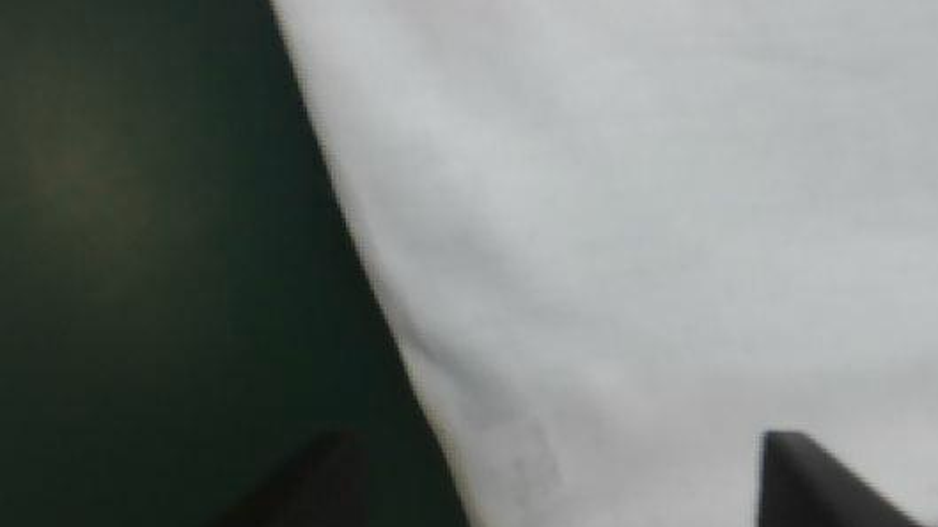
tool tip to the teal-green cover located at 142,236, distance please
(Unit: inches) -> 3.5
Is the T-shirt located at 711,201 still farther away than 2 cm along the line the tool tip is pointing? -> Yes.
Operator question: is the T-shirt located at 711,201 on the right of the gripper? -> Yes.
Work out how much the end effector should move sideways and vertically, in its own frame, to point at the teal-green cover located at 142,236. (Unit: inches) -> left 2.9, up 0.9
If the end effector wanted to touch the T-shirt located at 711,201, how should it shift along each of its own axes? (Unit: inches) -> right 1.1, up 0.9, forward 2.3
